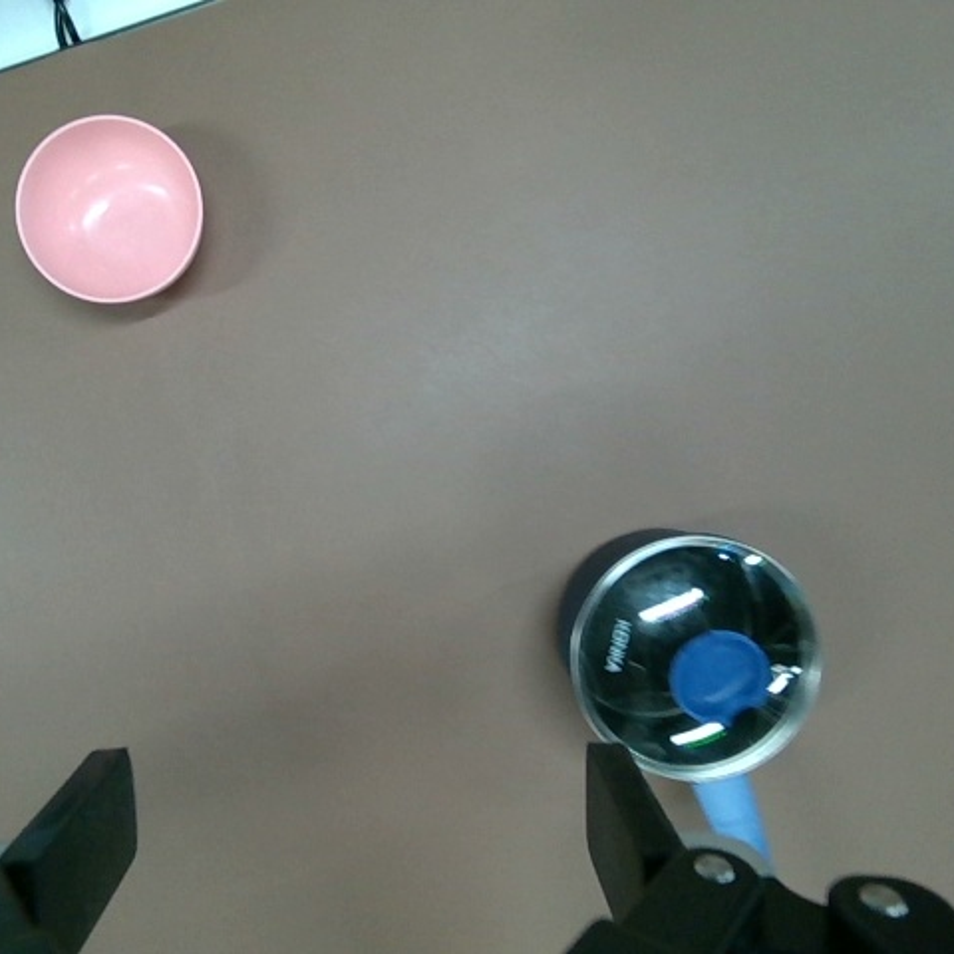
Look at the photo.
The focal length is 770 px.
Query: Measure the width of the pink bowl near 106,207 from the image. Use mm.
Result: 137mm
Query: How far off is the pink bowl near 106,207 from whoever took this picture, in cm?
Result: 59.9cm
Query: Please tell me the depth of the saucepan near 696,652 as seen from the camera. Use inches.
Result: 20.2in
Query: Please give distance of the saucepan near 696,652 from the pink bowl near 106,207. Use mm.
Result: 548mm
